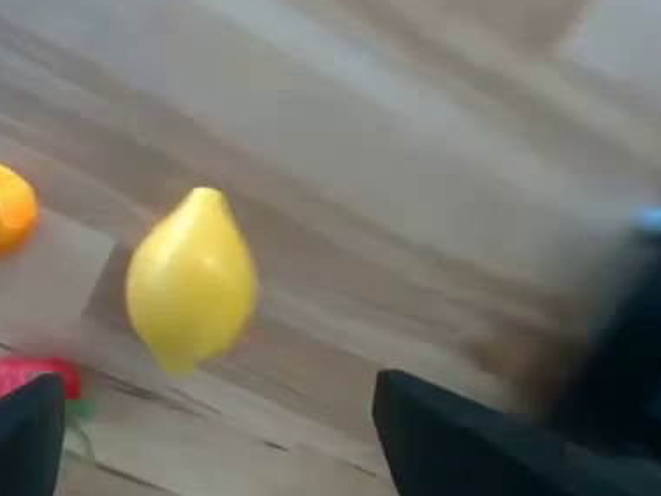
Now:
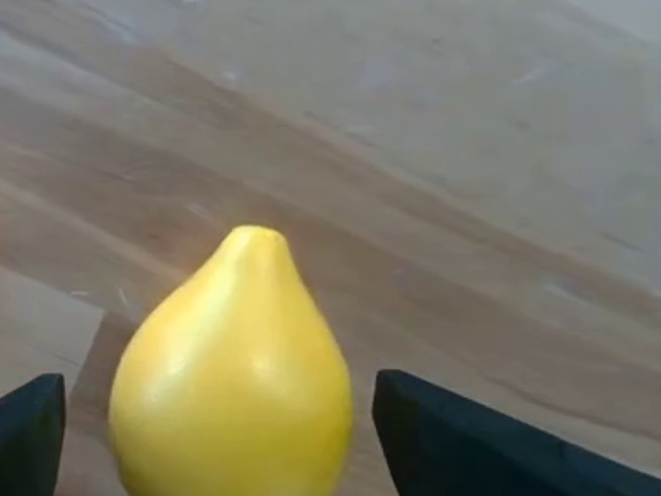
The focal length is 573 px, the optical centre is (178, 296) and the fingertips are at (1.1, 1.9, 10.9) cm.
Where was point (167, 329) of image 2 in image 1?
[160, 241]
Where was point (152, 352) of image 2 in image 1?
[152, 253]
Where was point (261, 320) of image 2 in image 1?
[209, 237]
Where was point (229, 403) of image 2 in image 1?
[191, 280]
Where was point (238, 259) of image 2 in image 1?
[198, 203]
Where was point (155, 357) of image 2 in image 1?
[153, 256]
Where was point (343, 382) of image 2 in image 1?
[250, 272]
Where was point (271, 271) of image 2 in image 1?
[215, 211]
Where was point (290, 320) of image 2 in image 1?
[224, 238]
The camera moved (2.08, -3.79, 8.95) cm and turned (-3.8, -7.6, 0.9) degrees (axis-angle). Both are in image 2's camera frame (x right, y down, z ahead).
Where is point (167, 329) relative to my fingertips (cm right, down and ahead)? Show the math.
Same point in image 1: (160, 241)
Lens distortion: small
Corrected for the turn = (160, 241) rotated by (3.8, 7.6, -0.9) degrees = (235, 202)
Disparity in y = 202 - 329 = -127 px
Pixels from centre = 202 - 296 = -94 px
Depth = (focal length * move down - pixels from centre * move ahead) / disparity = (573 * (-3.79) - (-94) * 8.95) / (-127) = (-2171.67 - (-841.3)) / (-127) = -1330.37 / (-127) = 10.5 cm
Right of the camera = (x - centre x) * depth / focal length = (167 - 178) * 10.5 / 573 = -0.2 cm
Down from the camera = (y - centre y) * depth / focal length = (329 - 296) * 10.5 / 573 = 0.6 cm
Offset = (right, down, depth) - fingertips = (-0.2, 0.6, 10.5) - (1.1, 1.9, 10.9) = (-1.3, -1.3, -0.4) cm
Between the fingers? maybe
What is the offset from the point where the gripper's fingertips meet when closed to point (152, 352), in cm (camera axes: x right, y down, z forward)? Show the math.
Same point in image 1: (152, 253)
Lens distortion: small
Corrected for the turn = (152, 253) rotated by (3.8, 7.6, -0.9) degrees = (227, 214)
Disparity in y = 214 - 352 = -138 px
Pixels from centre = 214 - 296 = -82 px
Depth = (focal length * move down - pixels from centre * move ahead) / disparity = (573 * (-3.79) - (-82) * 8.95) / (-138) = (-2171.67 - (-733.9)) / (-138) = -1437.77 / (-138) = 10.4 cm
Right of the camera = (x - centre x) * depth / focal length = (152 - 178) * 10.4 / 573 = -0.5 cm
Down from the camera = (y - centre y) * depth / focal length = (352 - 296) * 10.4 / 573 = 1.0 cm
Offset = (right, down, depth) - fingertips = (-0.5, 1.0, 10.4) - (1.1, 1.9, 10.9) = (-1.6, -0.9, -0.5) cm
Between the fingers? yes
